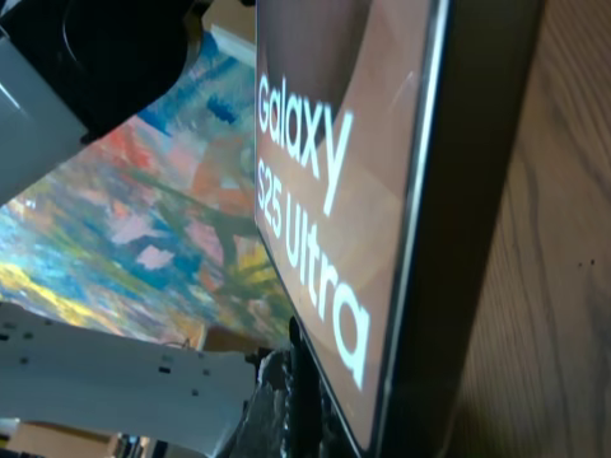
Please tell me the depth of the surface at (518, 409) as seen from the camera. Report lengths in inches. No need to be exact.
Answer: That's 12 in.
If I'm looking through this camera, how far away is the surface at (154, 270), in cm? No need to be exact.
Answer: The surface at (154, 270) sits about 127 cm away.
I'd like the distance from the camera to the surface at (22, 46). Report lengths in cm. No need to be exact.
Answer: 16 cm from the camera.
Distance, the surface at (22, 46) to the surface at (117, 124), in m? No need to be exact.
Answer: It's about 0.04 m.
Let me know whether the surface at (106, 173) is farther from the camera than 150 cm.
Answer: No.
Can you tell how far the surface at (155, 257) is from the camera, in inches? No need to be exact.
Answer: About 48 in from the camera.
